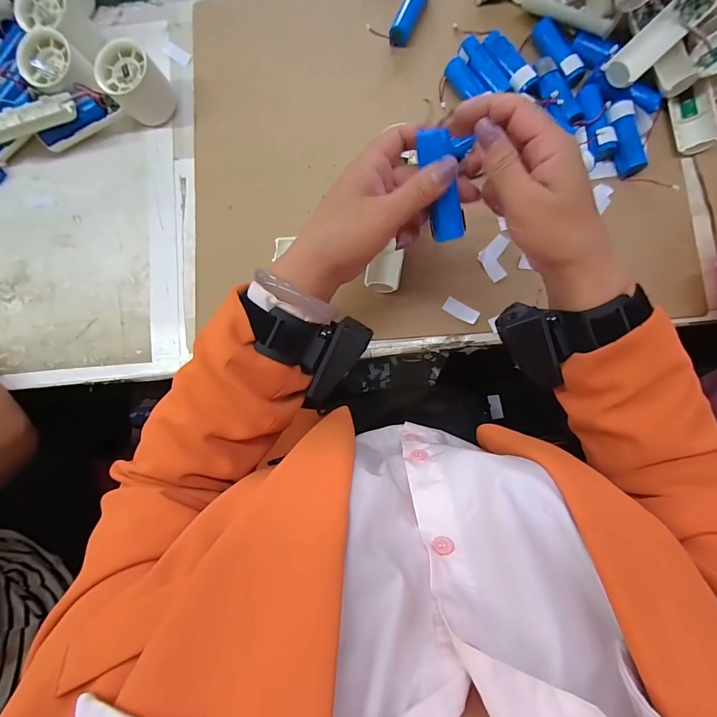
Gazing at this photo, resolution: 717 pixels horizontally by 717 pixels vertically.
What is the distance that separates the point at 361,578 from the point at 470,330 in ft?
0.85

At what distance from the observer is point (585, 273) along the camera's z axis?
0.805 feet

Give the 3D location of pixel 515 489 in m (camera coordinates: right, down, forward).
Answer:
(0.091, 0.076, 0.218)

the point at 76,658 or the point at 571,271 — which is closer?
the point at 76,658

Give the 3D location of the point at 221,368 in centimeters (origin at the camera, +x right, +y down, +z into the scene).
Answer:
(-9.5, 0.7, 26.0)

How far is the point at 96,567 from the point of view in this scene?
224 mm

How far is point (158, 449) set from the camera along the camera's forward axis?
0.27 m

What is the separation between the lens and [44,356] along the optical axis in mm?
392

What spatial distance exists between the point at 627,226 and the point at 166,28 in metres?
0.56

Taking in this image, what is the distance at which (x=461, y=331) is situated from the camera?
37.5cm

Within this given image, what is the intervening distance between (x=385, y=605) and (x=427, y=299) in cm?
27.3

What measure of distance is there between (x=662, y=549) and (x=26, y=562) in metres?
0.67

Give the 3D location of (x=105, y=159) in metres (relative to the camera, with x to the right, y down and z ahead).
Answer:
(-0.289, -0.227, 0.427)

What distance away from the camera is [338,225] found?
0.25 metres

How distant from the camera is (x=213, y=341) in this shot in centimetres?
26.4

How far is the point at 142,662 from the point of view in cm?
14.8

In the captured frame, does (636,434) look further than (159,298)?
No

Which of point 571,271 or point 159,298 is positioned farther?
point 159,298

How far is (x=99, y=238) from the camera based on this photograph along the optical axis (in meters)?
0.41

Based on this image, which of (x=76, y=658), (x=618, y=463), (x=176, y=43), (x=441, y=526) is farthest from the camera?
(x=176, y=43)

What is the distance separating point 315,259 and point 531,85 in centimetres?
32.4

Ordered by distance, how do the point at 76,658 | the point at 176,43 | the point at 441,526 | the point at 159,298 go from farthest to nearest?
1. the point at 176,43
2. the point at 159,298
3. the point at 441,526
4. the point at 76,658

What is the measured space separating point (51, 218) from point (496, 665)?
548 millimetres
